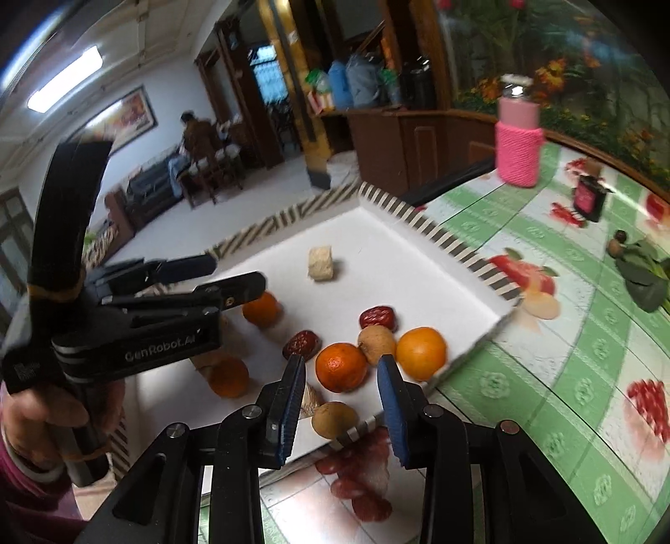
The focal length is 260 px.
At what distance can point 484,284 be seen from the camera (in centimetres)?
18.5

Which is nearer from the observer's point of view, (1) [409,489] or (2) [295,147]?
(1) [409,489]

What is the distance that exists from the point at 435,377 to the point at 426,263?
0.131 meters

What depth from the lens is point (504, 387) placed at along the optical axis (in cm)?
14.6

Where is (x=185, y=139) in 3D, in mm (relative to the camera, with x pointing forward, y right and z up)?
(2215, -1777, 1846)

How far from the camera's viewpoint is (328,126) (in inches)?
65.57

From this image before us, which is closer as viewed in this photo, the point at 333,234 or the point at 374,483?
the point at 374,483

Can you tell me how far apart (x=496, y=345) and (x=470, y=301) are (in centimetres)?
4.5

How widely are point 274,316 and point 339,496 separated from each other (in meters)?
0.154

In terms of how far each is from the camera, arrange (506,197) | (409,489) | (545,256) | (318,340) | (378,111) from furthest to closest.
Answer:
(378,111), (506,197), (545,256), (318,340), (409,489)

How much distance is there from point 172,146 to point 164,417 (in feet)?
16.488

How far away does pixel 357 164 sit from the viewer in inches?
64.24

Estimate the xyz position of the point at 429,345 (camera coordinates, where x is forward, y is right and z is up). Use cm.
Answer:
(14.7, 5.6, -2.9)

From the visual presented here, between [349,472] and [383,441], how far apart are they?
0.030 m

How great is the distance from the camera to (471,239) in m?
0.255

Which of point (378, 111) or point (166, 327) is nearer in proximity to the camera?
point (166, 327)

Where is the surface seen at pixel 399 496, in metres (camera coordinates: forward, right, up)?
(0.117, 0.037, -0.118)

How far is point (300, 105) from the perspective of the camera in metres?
1.671

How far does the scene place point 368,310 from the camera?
0.191 meters

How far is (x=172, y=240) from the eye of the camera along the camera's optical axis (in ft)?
7.912

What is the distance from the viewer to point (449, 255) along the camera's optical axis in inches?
8.25

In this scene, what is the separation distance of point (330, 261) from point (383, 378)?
0.455 ft

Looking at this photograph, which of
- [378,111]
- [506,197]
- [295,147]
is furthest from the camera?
[295,147]
